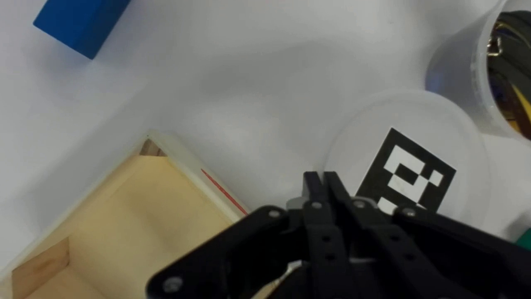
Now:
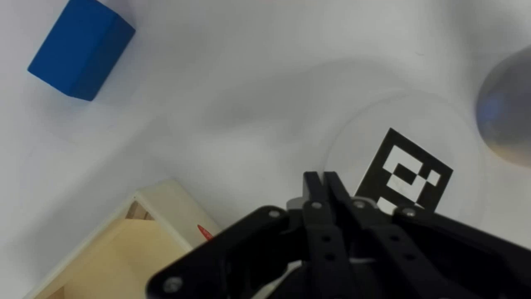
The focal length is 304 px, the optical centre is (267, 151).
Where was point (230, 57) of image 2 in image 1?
[225, 21]
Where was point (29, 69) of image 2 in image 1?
[34, 22]
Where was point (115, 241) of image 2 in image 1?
[118, 192]
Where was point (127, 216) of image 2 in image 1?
[141, 152]
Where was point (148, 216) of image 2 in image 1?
[161, 153]
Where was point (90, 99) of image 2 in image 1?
[91, 57]
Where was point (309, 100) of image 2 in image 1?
[297, 62]
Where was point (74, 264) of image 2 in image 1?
[86, 204]
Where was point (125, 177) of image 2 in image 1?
[127, 133]
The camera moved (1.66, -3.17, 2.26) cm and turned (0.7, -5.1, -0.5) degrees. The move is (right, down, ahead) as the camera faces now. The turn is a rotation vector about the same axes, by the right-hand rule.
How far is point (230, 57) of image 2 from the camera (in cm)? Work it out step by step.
In image 1: (225, 21)
Lens distortion: small
Without the rotation = (225, 21) rotated by (-0.7, 5.1, 0.5) degrees = (254, 26)
Shift in y = 26 - 57 = -31 px
Pixels from centre = 26 - 151 = -125 px
Depth = (focal length × move down - pixels from centre × move ahead) / shift = (304 × (-3.17) - (-125) × 2.26) / (-31) = (-963.68 - (-282.5)) / (-31) = -681.18 / (-31) = 22.0 cm
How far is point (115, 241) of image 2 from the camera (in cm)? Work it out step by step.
In image 1: (118, 192)
Lens distortion: small
Without the rotation = (118, 192) rotated by (-0.7, 5.1, 0.5) degrees = (150, 193)
Shift in y = 193 - 241 = -48 px
Pixels from centre = 193 - 151 = 42 px
Depth = (focal length × move down - pixels from centre × move ahead) / shift = (304 × (-3.17) - 42 × 2.26) / (-48) = (-963.68 - 94.92) / (-48) = -1058.6 / (-48) = 22.1 cm
